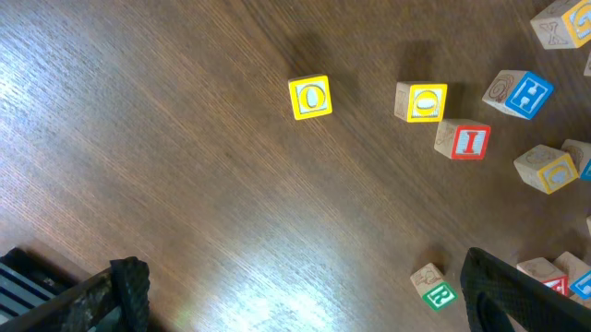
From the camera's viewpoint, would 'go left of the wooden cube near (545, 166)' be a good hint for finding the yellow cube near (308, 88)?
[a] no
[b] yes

[b]

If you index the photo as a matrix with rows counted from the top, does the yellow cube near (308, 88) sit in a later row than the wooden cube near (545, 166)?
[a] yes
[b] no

[b]

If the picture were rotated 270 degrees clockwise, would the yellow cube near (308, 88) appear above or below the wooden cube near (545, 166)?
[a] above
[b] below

[b]

